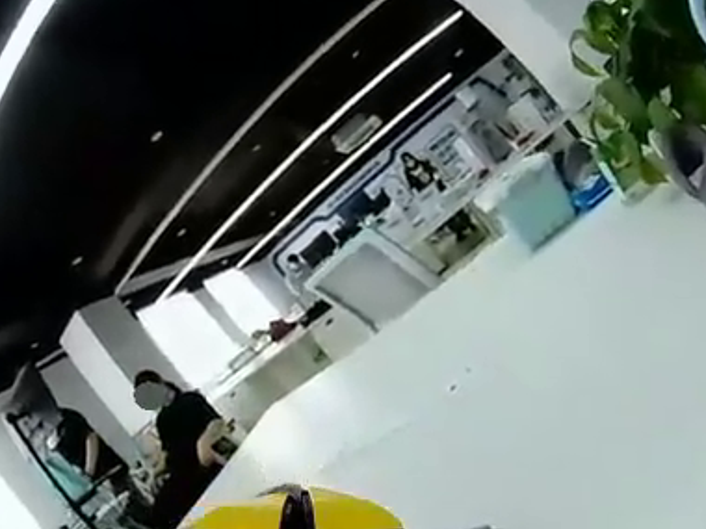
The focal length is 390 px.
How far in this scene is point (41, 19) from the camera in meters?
1.02

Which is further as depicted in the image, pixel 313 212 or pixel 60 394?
pixel 313 212

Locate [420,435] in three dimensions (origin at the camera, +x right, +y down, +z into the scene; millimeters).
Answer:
(88, 202, 439)

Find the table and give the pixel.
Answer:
(638, 385)

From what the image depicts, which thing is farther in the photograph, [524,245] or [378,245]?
[378,245]

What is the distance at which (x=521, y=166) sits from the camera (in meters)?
0.76

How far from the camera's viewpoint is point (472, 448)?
34.4cm

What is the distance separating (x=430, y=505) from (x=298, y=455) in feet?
1.32

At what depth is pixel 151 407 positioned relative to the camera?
2.14 m

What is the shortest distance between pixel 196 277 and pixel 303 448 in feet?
15.33

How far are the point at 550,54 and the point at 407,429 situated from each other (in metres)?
3.40

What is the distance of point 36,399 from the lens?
4.439 feet

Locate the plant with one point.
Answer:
(638, 60)

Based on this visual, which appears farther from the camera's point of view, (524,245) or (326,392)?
(326,392)

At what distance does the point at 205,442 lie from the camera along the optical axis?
1.97 metres

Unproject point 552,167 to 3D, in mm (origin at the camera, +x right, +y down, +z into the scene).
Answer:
(392, -195, 681)

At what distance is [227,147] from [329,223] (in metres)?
1.78

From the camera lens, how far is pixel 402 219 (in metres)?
3.43

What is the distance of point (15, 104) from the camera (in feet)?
5.07
